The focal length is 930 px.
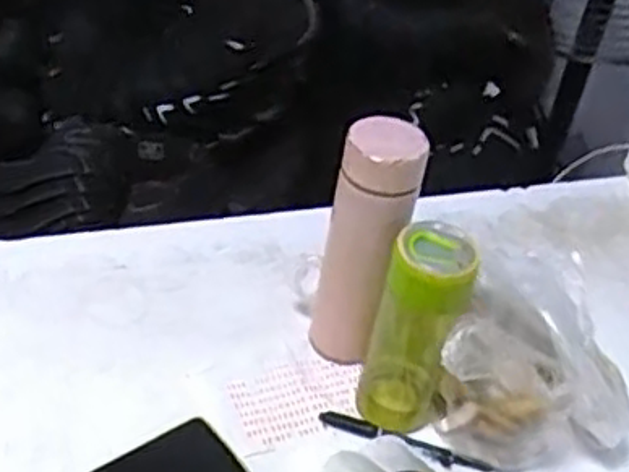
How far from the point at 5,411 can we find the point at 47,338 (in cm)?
9.1

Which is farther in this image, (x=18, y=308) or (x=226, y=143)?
(x=226, y=143)

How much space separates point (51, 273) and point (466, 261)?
1.380 feet

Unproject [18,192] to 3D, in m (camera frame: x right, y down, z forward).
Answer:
(-0.506, -0.074, 1.549)

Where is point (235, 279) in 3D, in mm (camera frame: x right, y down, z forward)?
(-80, 45, 950)

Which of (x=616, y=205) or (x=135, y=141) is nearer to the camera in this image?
(x=616, y=205)

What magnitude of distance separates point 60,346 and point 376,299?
0.29 m

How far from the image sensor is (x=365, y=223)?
77.6cm

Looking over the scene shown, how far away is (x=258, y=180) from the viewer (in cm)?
188.3

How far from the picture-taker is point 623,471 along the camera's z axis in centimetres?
84.6

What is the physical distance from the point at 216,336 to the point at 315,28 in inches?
42.76

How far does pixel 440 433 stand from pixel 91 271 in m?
0.37

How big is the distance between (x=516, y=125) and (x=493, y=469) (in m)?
1.32

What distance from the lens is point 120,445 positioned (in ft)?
2.52

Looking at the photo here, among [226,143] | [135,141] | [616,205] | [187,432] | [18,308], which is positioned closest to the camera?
[187,432]

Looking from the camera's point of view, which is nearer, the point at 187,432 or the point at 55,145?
the point at 187,432

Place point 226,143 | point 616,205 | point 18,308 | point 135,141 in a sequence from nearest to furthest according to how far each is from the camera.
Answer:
point 18,308 < point 616,205 < point 135,141 < point 226,143

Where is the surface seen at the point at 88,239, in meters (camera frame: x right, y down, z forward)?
(-0.239, 0.004, 0.969)

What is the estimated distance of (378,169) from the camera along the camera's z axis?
29.57 inches

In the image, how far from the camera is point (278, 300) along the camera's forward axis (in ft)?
3.04

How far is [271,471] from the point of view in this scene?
30.71 inches

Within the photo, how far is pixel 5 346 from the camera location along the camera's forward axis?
0.83 m

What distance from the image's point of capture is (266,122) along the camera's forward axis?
5.975 feet
